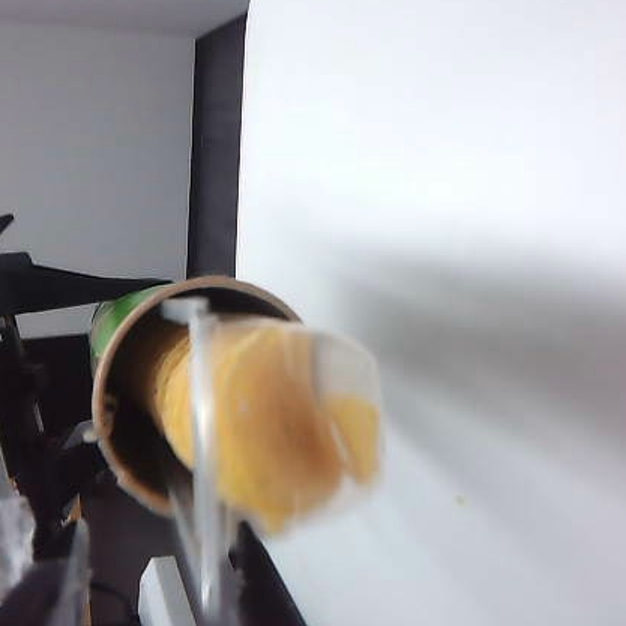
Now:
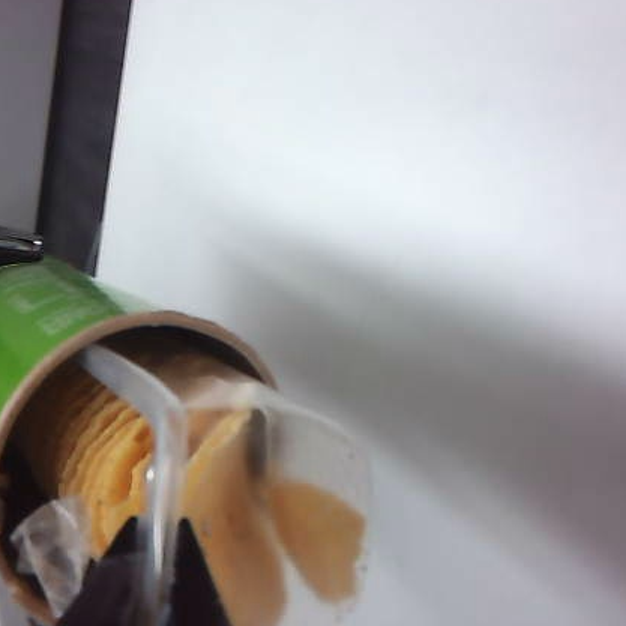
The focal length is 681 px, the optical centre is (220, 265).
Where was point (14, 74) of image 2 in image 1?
[155, 169]
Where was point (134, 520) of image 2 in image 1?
on the gripper
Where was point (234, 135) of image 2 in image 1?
[330, 177]
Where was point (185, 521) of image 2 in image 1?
on the gripper
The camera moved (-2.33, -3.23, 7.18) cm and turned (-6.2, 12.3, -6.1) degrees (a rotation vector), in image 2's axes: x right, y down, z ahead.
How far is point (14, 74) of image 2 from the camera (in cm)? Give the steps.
In image 1: (155, 169)
Lens distortion: small
Corrected for the turn = (155, 169) rotated by (6.2, -12.3, 6.1) degrees = (15, 71)
Disparity in y = 71 − 74 = -3 px, too small to triangulate
Estimated depth ≈ 259.6 cm
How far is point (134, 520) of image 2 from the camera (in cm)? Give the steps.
In image 1: it moves with the camera, so can't triangulate
Estimated depth ≈ 9.3 cm
